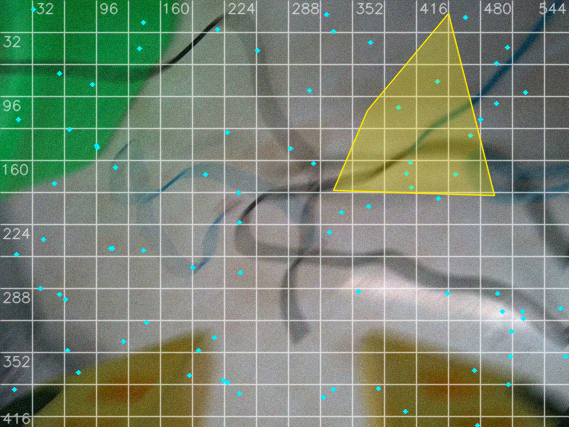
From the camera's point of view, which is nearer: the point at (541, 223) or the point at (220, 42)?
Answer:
the point at (541, 223)
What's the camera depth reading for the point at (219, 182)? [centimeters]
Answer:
approximately 22.5 centimeters
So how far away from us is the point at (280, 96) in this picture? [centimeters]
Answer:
approximately 18.2 centimeters
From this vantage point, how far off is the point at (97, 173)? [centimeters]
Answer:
approximately 31.6 centimeters
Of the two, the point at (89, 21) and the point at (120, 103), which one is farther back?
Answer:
the point at (120, 103)
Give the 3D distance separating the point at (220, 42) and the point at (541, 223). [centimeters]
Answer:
approximately 17.9 centimeters
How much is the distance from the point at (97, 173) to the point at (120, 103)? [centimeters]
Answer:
approximately 10.4 centimeters
